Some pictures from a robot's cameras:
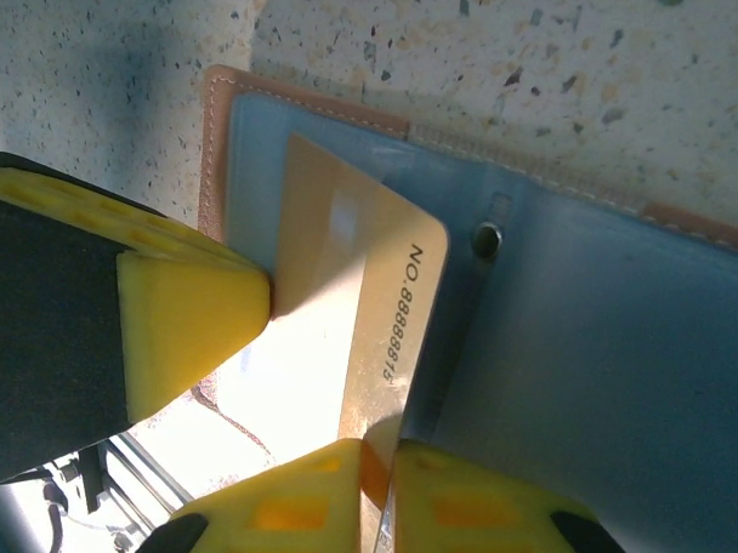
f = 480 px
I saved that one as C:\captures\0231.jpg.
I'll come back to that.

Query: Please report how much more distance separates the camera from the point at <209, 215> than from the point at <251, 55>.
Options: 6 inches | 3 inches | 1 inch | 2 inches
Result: 1 inch
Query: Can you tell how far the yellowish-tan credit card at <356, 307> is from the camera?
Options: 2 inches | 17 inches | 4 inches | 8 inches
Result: 4 inches
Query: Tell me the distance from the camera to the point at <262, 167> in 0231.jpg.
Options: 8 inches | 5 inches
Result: 5 inches
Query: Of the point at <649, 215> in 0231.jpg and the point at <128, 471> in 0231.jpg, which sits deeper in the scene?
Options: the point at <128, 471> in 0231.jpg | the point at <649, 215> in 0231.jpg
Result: the point at <128, 471> in 0231.jpg
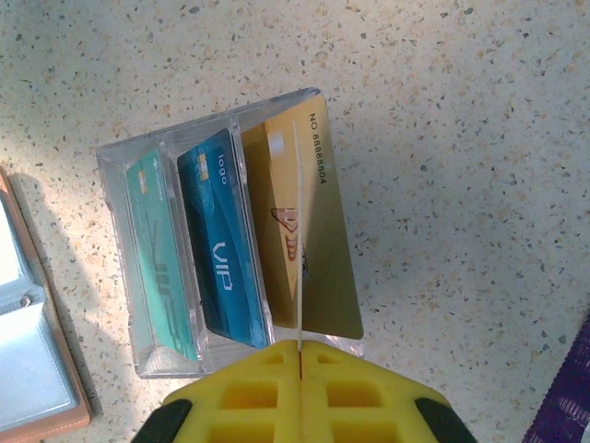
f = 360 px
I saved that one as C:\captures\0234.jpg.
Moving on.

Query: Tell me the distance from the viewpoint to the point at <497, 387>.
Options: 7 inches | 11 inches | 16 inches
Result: 7 inches
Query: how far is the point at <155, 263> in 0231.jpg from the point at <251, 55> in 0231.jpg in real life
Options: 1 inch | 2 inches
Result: 2 inches
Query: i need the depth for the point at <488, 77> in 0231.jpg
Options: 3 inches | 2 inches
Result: 3 inches
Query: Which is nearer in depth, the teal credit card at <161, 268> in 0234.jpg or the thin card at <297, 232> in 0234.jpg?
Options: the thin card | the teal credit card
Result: the thin card
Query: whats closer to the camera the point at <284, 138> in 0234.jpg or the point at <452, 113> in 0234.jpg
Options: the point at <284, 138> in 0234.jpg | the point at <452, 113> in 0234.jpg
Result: the point at <284, 138> in 0234.jpg
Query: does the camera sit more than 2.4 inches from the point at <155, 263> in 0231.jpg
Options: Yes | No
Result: Yes
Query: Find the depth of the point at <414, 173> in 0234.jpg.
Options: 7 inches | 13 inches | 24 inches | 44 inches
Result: 7 inches
